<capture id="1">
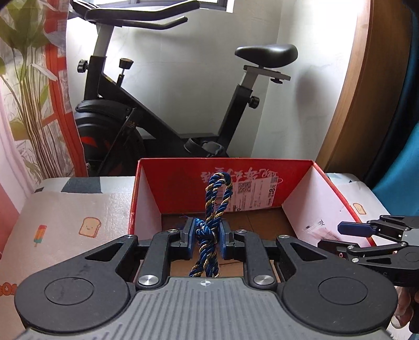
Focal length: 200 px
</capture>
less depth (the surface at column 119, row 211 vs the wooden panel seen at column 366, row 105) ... The surface at column 119, row 211
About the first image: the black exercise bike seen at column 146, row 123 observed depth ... 28.4 inches
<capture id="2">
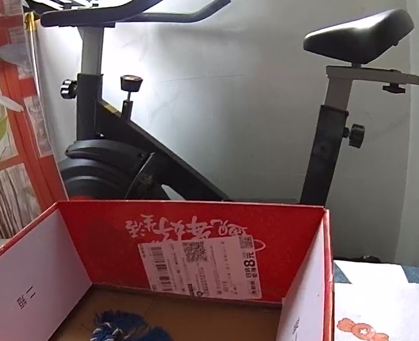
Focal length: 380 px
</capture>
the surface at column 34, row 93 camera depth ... 31.3 inches
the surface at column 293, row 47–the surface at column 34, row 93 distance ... 26.4 inches
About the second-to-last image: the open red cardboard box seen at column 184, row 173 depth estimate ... 11.3 inches
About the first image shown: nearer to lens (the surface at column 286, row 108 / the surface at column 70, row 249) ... The surface at column 70, row 249
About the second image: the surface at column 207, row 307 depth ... 15.6 inches
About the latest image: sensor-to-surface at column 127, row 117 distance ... 35.7 inches
